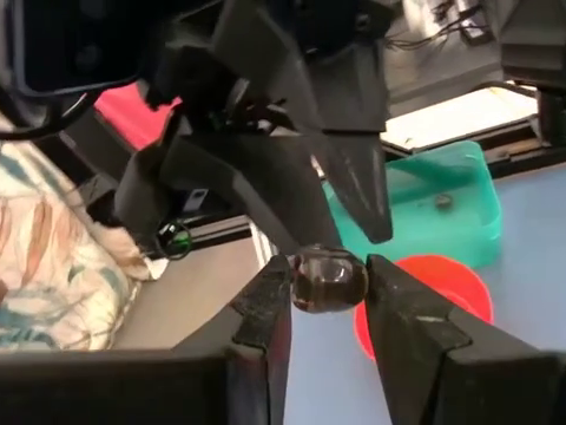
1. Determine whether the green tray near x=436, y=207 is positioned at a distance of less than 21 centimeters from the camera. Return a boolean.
False
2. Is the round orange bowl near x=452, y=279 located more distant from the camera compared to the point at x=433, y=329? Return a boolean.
True
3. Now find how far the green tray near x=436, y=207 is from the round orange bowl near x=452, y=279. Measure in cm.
About 12.9 centimeters.
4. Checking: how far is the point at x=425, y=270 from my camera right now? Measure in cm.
The depth is 36.2 centimeters.
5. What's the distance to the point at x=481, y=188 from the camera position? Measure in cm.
Looks like 40.0 centimeters.
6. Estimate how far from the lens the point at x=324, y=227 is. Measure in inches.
Maybe 5.3 inches.
